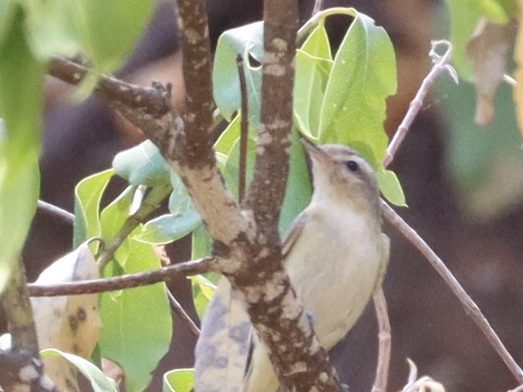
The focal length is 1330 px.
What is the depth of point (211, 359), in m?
0.433
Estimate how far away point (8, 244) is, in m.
0.205
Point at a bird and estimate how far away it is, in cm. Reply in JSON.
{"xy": [322, 288], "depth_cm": 49.0}
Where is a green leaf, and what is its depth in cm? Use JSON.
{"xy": [125, 305], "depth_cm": 43.3}
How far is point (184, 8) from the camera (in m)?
0.265
